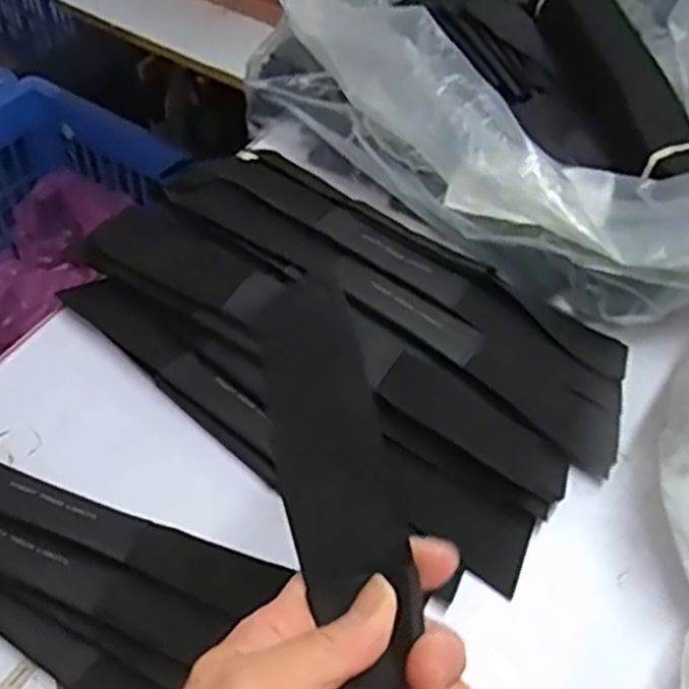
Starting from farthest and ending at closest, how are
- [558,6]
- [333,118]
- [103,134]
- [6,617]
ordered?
[103,134]
[558,6]
[333,118]
[6,617]

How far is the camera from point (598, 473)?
466 millimetres

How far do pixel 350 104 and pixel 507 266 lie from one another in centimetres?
16.4

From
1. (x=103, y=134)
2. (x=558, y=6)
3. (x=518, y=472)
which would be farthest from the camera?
(x=103, y=134)

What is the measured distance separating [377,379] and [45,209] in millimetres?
917

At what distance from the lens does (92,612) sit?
1.223 feet

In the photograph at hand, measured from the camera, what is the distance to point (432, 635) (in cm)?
26.1

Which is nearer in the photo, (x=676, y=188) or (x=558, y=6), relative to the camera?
(x=676, y=188)

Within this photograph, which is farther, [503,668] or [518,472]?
[518,472]

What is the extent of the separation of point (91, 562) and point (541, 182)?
341 millimetres

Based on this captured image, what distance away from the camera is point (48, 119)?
1158 millimetres

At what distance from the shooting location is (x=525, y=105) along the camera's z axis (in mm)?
626

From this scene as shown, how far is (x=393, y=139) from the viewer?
1.884 feet

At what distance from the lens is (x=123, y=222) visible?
0.527m

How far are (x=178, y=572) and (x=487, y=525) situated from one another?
0.166 metres

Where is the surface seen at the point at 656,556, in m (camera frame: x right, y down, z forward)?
(0.169, 0.116, 0.443)

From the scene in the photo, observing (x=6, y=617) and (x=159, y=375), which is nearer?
(x=6, y=617)

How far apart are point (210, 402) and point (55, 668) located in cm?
18.1

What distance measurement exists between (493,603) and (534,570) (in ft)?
0.099

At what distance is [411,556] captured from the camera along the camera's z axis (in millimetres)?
273

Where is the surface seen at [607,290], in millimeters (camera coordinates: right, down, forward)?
(160, -31, 519)

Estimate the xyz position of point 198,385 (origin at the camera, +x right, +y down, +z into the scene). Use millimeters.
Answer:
(-90, 26, 492)

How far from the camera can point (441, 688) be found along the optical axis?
252mm
